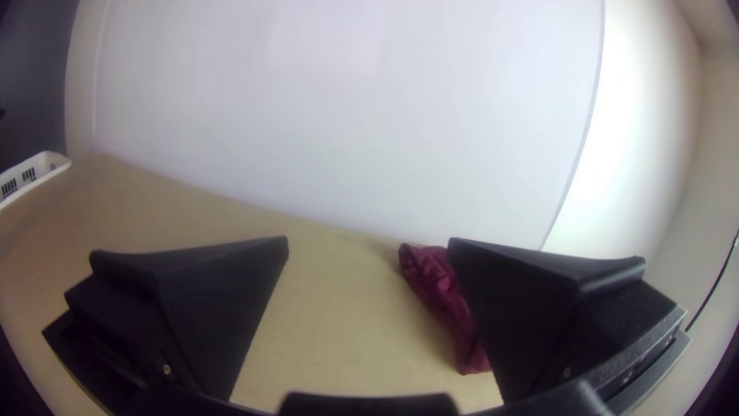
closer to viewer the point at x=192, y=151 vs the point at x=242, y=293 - the point at x=242, y=293
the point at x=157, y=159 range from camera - 0.689 meters
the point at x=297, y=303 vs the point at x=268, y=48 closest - the point at x=297, y=303
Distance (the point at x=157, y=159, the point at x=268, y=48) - 0.555 meters
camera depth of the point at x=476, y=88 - 0.575 meters
